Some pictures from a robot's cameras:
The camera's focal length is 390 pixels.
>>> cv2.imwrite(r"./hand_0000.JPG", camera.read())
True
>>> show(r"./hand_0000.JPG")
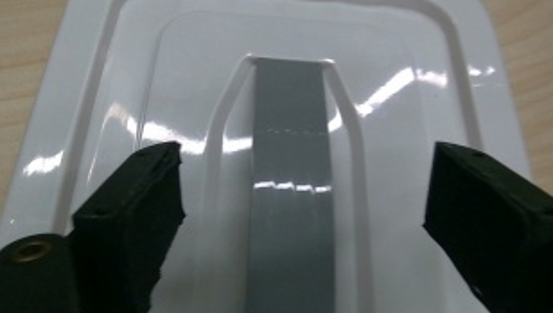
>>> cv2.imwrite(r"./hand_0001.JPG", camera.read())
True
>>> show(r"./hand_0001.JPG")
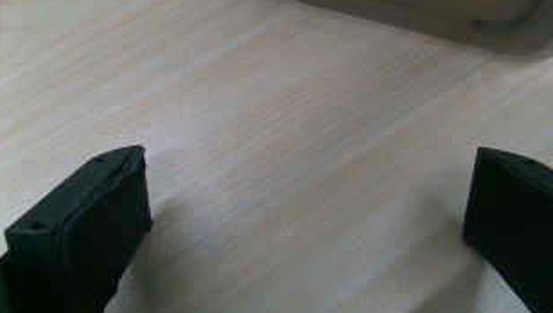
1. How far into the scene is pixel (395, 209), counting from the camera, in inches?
4.3
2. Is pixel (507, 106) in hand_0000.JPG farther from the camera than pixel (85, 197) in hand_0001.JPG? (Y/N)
Y.
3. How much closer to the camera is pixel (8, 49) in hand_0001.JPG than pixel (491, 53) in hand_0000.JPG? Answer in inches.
1.0
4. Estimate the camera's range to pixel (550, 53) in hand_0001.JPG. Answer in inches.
5.2
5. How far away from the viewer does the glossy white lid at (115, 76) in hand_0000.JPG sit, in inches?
5.7
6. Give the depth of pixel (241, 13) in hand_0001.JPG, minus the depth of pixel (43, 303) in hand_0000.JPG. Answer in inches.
3.3
